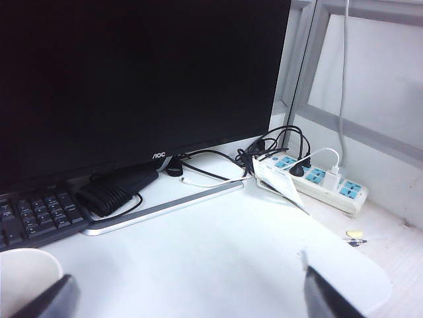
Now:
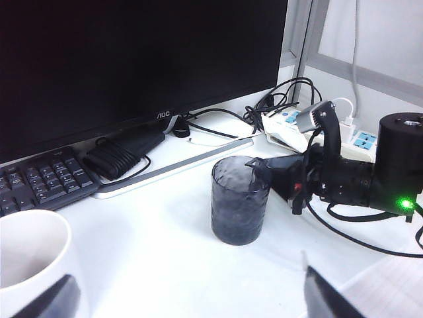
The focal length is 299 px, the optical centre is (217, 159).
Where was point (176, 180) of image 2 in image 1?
[166, 220]
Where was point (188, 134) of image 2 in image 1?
[181, 174]
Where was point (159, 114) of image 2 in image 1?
[155, 155]
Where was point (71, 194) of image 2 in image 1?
[61, 229]
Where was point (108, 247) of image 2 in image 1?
[94, 287]
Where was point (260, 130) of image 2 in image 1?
[250, 173]
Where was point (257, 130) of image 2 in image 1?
[248, 173]
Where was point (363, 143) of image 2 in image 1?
[349, 192]
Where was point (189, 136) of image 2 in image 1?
[182, 176]
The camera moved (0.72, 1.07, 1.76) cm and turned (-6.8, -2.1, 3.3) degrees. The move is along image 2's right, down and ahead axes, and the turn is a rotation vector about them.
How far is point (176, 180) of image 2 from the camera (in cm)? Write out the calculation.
In image 1: (166, 220)
Lens distortion: small
With the camera's turn undone = (166, 220) rotated by (6.8, 2.1, -3.3) degrees = (180, 186)
Disparity in y = 186 − 180 = 6 px, too small to triangulate
Depth ≈ 51.6 cm
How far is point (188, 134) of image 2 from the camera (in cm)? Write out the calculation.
In image 1: (181, 174)
Lens distortion: small
With the camera's turn undone = (181, 174) rotated by (6.8, 2.1, -3.3) degrees = (192, 140)
Disparity in y = 140 − 134 = 6 px, too small to triangulate
Depth ≈ 63.4 cm
